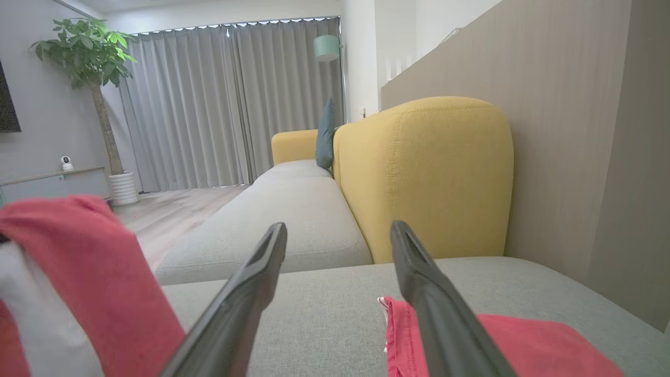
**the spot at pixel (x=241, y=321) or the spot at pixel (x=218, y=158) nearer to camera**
the spot at pixel (x=241, y=321)

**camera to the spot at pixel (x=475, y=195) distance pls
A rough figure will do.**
0.6 m

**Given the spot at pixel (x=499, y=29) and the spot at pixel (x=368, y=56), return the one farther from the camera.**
the spot at pixel (x=368, y=56)

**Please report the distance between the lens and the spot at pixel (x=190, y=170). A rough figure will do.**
3.7 m

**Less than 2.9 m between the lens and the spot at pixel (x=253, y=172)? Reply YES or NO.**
NO

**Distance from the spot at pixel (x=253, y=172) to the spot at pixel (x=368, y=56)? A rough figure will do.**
2.4 m

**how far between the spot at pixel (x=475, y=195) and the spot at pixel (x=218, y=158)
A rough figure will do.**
3.7 m

